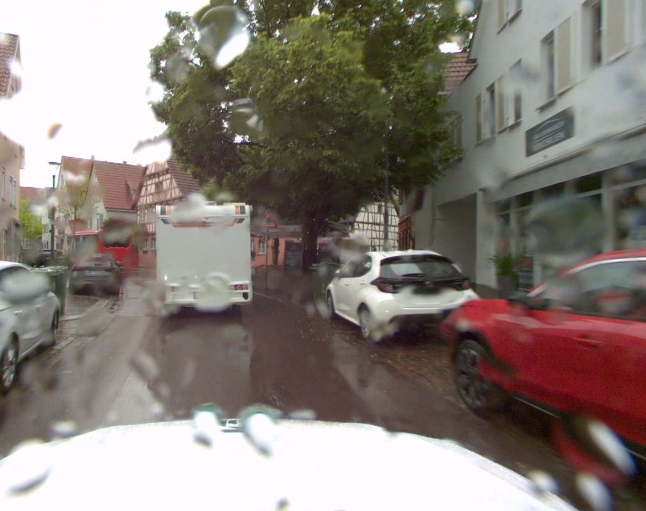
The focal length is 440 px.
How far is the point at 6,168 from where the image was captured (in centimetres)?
1811

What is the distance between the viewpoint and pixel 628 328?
304 cm

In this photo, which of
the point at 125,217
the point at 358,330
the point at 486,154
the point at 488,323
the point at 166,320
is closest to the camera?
the point at 488,323

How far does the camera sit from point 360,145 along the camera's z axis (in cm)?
1136

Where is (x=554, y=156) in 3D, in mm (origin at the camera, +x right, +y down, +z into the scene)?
(4330, -1931, 9860)

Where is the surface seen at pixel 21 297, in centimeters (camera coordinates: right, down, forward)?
(-382, 54, 497)

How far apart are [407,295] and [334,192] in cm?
941

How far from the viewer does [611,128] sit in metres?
8.65

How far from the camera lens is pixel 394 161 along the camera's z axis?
551 inches

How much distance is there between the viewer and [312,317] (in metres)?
10.1

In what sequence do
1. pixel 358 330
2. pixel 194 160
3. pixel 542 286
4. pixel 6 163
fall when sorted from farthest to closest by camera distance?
pixel 6 163, pixel 194 160, pixel 358 330, pixel 542 286

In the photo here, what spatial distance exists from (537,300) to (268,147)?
27.4 ft

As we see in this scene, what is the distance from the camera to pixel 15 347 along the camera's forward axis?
4516 millimetres

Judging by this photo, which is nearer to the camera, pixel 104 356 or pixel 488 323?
pixel 488 323

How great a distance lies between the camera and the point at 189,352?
959 cm

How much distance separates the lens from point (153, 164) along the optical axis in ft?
115

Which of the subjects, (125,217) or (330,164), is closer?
(330,164)

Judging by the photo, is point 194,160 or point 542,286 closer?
point 542,286

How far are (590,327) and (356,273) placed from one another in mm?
5298

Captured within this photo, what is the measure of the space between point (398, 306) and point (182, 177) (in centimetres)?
2943

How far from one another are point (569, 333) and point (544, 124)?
8445 millimetres

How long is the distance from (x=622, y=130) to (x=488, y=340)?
5.50 meters

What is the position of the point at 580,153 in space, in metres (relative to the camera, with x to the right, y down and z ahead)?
(4.38, -1.79, 9.02)
